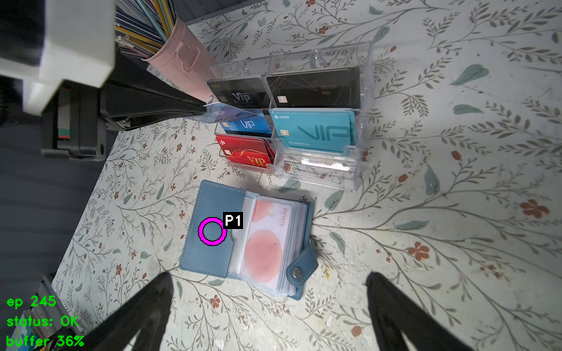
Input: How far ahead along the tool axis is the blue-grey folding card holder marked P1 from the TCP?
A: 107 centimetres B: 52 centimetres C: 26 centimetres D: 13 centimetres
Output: D
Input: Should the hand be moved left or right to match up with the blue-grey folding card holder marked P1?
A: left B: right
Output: A
